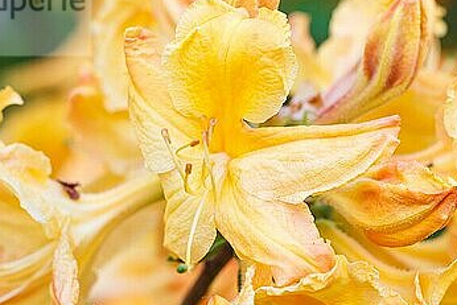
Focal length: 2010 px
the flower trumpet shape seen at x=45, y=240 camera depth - 0.37m
